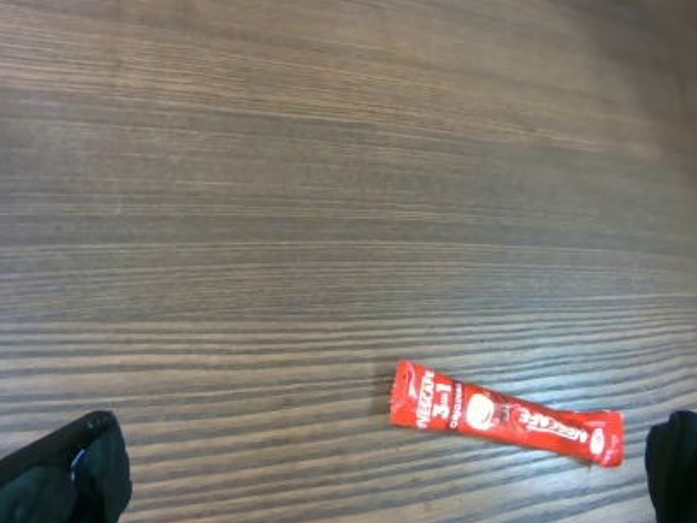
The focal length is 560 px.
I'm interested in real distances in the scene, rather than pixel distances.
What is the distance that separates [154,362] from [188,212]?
77 mm

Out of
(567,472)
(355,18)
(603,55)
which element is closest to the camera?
(567,472)

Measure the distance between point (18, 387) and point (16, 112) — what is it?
0.133 m

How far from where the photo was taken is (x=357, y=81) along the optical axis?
0.362 meters

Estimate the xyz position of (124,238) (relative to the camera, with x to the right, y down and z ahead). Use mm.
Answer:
(-107, -11, 279)

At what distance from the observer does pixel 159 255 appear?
282 mm

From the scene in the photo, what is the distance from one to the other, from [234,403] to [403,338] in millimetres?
96

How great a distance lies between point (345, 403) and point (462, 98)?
0.751 ft

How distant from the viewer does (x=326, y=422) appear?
282mm

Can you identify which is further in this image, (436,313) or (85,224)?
(436,313)

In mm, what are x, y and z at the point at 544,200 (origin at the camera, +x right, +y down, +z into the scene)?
(139, -43, 384)

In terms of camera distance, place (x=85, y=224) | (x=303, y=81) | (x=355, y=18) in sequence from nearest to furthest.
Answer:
(x=85, y=224), (x=303, y=81), (x=355, y=18)

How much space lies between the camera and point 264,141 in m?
0.323

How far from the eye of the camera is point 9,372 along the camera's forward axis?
9.65 inches

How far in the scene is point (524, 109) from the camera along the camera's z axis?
40.8cm

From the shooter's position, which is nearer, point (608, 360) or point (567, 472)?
point (567, 472)

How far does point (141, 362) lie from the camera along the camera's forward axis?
0.865 ft

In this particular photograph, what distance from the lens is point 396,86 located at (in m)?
0.372

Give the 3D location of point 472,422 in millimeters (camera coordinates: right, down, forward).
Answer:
(66, 86, 295)

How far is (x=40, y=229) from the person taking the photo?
0.879ft

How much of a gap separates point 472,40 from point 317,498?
1.096ft

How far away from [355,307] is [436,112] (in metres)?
0.154

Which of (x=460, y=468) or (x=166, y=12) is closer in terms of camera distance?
(x=460, y=468)
